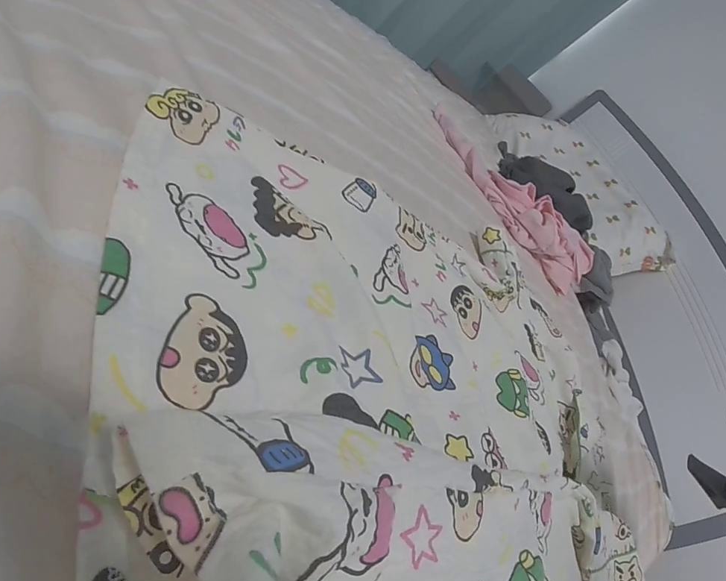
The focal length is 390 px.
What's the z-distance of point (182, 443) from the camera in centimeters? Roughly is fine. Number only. 8
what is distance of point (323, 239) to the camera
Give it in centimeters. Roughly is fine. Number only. 24
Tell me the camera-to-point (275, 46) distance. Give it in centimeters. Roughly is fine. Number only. 43
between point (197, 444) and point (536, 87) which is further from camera point (536, 87)
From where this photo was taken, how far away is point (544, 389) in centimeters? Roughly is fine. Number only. 41
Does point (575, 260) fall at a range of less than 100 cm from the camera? yep
